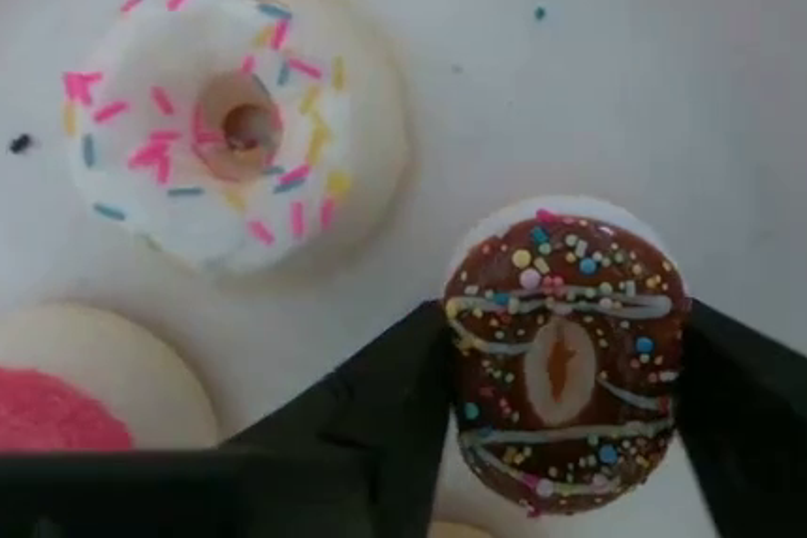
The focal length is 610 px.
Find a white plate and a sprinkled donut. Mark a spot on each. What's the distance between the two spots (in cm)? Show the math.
White plate: at (687, 98), depth ≈ 9.9 cm
Sprinkled donut: at (567, 300), depth ≈ 8.4 cm
Gap across the image ≈ 3.7 cm
Depth gap = 9.9 - 8.4 = 1.5 cm
Straight-line distance = sqrt(gap across the image^2 + depth gap^2) = sqrt(3.7^2 + 1.5^2) = 4.0 cm
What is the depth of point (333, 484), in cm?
5.1
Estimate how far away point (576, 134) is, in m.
0.103
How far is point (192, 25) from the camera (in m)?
0.082
